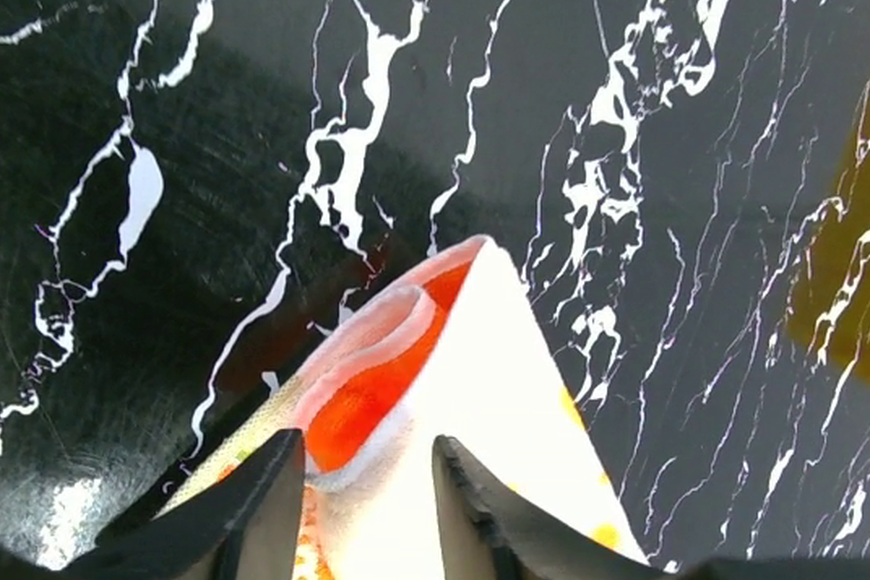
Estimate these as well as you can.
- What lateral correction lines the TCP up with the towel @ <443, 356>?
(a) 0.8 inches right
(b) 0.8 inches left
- a
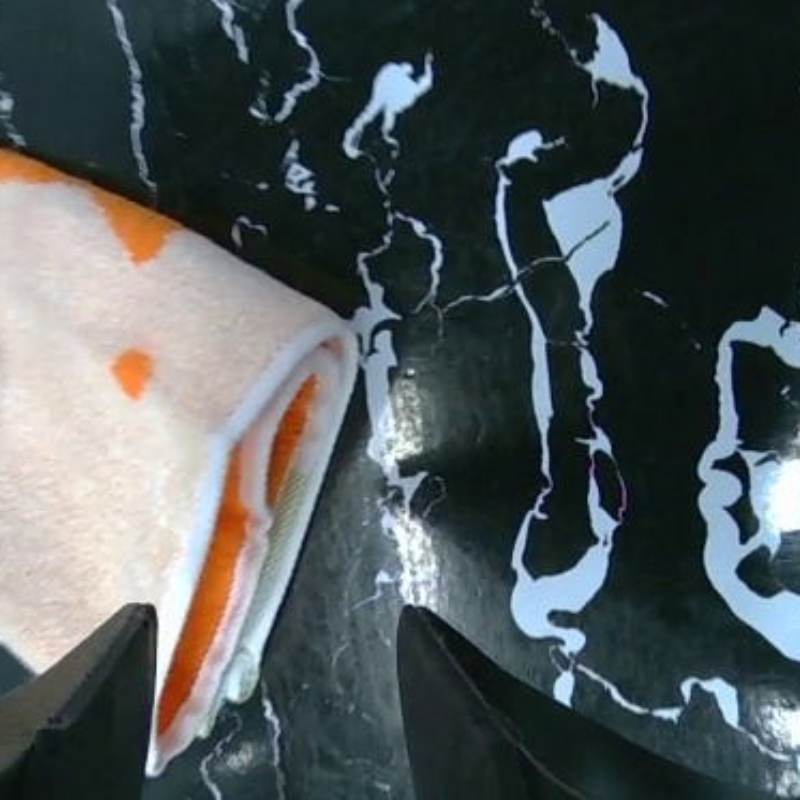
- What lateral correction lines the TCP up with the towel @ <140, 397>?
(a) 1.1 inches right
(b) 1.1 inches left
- b
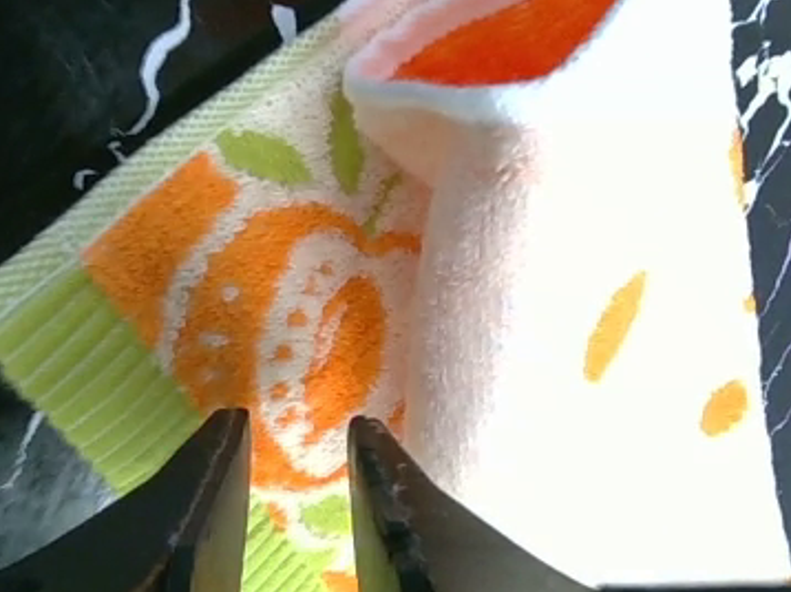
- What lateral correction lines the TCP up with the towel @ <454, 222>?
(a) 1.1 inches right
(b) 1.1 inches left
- a
